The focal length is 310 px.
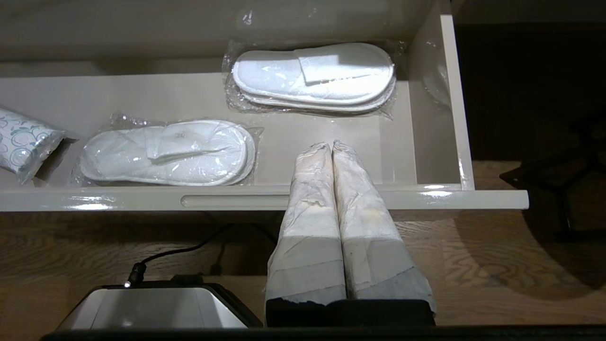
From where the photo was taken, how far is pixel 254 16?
0.46 meters

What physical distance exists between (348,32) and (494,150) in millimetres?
640

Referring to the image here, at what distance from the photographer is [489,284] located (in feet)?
2.66

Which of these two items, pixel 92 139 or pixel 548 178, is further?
pixel 548 178

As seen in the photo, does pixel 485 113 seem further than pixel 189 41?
Yes

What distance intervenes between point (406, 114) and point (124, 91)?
51.2 cm

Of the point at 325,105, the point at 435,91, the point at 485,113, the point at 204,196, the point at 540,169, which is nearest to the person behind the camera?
the point at 204,196

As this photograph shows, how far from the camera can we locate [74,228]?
35.76 inches

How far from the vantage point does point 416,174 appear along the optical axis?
50.0 centimetres

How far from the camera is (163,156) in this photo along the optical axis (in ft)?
1.59

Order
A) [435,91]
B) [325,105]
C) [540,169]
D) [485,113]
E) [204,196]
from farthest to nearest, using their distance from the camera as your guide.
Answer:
[485,113] → [540,169] → [325,105] → [435,91] → [204,196]

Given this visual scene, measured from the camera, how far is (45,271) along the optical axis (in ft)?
2.89

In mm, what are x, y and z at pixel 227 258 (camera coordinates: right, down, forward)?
(-219, 246, 870)

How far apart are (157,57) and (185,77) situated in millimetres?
70

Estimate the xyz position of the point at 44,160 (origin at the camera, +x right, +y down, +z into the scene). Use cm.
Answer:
(-43.5, -1.9, 50.9)

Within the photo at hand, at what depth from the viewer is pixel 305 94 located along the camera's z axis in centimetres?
51.4

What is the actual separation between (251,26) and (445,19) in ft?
0.93

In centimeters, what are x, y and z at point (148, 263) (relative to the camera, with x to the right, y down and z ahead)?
(-44.9, 26.1, 87.7)

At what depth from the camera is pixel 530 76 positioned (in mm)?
935

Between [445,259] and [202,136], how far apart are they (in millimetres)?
702

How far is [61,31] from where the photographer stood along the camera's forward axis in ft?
1.61

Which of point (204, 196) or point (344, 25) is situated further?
point (344, 25)

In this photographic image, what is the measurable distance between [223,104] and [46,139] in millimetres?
289
